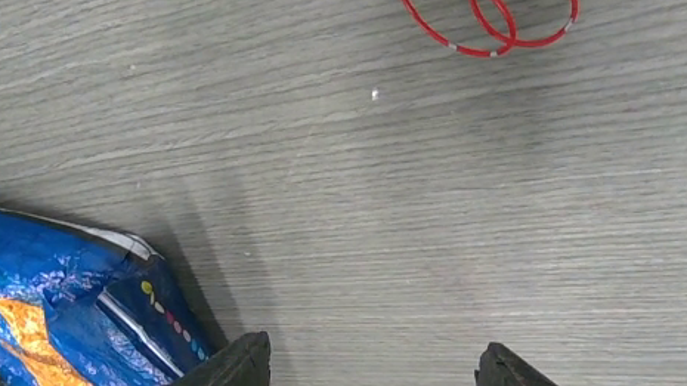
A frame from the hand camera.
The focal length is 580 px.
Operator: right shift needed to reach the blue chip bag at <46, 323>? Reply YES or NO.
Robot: NO
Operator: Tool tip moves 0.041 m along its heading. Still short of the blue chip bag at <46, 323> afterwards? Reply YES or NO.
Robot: YES
